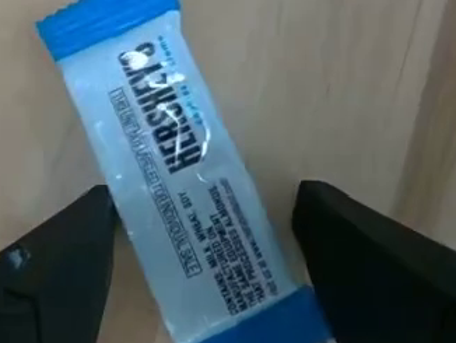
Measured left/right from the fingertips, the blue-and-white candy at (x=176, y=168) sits 1.0 cm to the left.
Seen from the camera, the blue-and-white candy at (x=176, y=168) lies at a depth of 10.1 cm.
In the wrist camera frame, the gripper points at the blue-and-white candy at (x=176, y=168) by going up.
